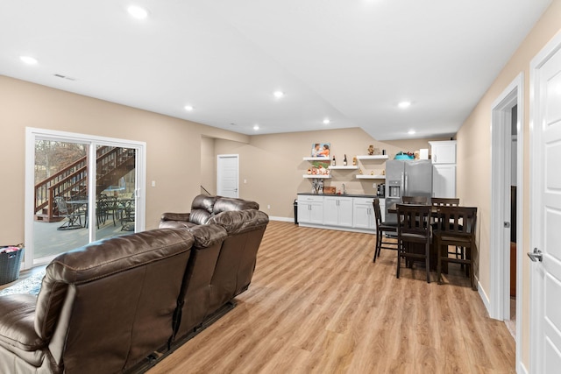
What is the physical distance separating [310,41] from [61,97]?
423 centimetres

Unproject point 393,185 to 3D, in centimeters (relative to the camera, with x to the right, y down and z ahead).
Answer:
(259, -4, 649)

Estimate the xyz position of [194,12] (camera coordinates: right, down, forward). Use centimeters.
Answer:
(-71, -143, 232)

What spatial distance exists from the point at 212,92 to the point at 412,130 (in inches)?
164

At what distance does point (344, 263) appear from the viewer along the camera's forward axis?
442 cm

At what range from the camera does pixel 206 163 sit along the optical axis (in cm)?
947

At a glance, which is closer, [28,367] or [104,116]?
[28,367]

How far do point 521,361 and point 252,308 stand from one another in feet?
7.01

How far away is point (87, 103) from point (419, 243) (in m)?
5.64

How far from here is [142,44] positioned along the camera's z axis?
9.42 ft

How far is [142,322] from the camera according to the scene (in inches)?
71.1

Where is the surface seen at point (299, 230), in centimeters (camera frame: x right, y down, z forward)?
(47, 109, 705)

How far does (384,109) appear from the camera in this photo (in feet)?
14.0

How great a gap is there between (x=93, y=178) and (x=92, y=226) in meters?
0.83

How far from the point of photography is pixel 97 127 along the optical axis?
4.86 meters

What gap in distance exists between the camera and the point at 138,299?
170cm

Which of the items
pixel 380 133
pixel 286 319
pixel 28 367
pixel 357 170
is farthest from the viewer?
pixel 357 170

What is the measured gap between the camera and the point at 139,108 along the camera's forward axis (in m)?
5.50

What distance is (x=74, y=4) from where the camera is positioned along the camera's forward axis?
2244 mm

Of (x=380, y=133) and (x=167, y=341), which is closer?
(x=167, y=341)

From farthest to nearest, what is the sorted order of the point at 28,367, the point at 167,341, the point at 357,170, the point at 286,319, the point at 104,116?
the point at 357,170, the point at 104,116, the point at 286,319, the point at 167,341, the point at 28,367

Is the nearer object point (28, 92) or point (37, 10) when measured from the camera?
point (37, 10)

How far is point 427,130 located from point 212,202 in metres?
4.65
